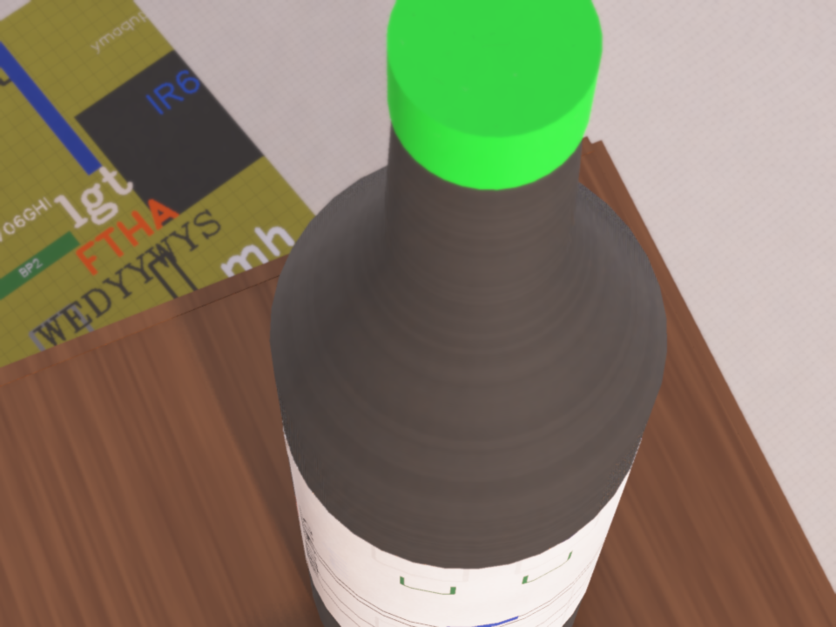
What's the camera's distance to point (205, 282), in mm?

1246mm.

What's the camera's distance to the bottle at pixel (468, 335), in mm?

341mm.

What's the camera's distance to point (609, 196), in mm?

604mm.

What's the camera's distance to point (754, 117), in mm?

2266mm.

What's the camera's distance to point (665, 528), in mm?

569mm.

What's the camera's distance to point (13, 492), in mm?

571mm.

